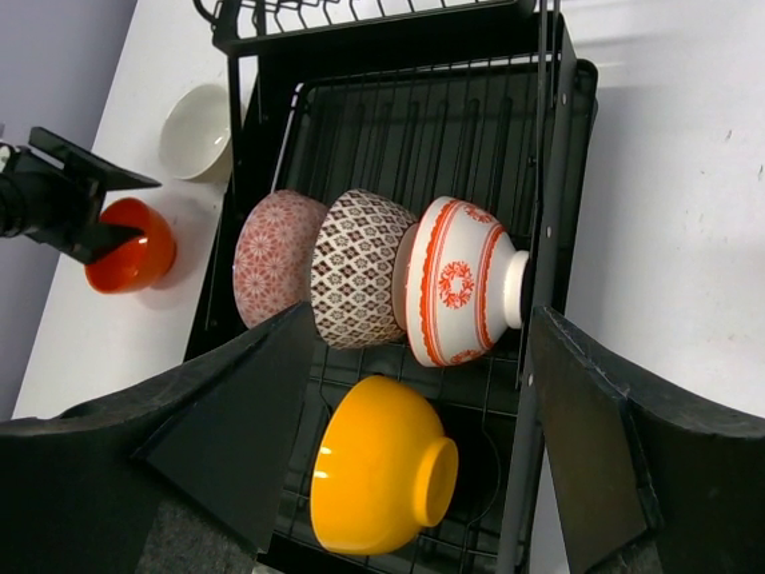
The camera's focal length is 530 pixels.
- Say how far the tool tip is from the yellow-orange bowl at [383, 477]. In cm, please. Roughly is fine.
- 19 cm.
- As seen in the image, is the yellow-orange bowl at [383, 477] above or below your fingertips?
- Below.
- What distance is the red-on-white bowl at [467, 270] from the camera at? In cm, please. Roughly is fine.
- 30 cm.
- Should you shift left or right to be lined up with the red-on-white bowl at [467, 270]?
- Right.
